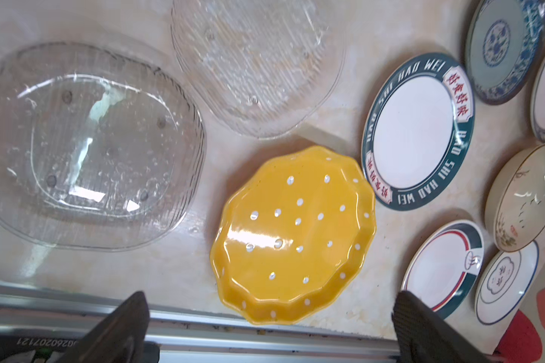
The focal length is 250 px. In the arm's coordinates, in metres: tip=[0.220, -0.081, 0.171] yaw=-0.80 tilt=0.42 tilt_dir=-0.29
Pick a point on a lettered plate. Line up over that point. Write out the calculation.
Lettered plate: pixel (419, 121)
Spot straight below the gripper: (206, 170)
Gap right in the picture: about 0.273 m
Gap up in the picture: about 0.030 m
Picture right, in the arm's axes = (cos(yaw), sin(yaw)) = (cos(-0.80), sin(-0.80)) = (0.697, -0.717)
Picture up, in the arm's axes = (-sin(yaw), cos(yaw)) = (0.717, 0.697)
Move = gap right * picture right + gap up * picture up = 0.273 * (0.697, -0.717) + 0.030 * (0.717, 0.697) = (0.212, -0.175) m
Goal = tip + move = (0.220, -0.081) + (0.212, -0.175) = (0.432, -0.256) m
Distance to move = sqrt(0.212^2 + (-0.175)^2) = 0.275 m
Lined up before moving (within 0.02 m)? 0.275 >= 0.02, so no
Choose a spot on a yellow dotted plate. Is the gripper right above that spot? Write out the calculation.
Yellow dotted plate: pixel (296, 231)
Spot straight below the gripper: (206, 170)
Gap right in the picture: about 0.093 m
Gap up in the picture: about -0.076 m
Picture right, in the arm's axes = (cos(yaw), sin(yaw)) = (cos(-0.80), sin(-0.80)) = (0.697, -0.717)
Picture up, in the arm's axes = (-sin(yaw), cos(yaw)) = (0.717, 0.697)
Move = gap right * picture right + gap up * picture up = 0.093 * (0.697, -0.717) + (-0.076) * (0.717, 0.697) = (0.010, -0.120) m
Goal = tip + move = (0.220, -0.081) + (0.010, -0.120) = (0.230, -0.201) m
Distance to move = sqrt(0.010^2 + (-0.120)^2) = 0.120 m
Lined up (within 0.02 m)? 0.120 >= 0.02, so no
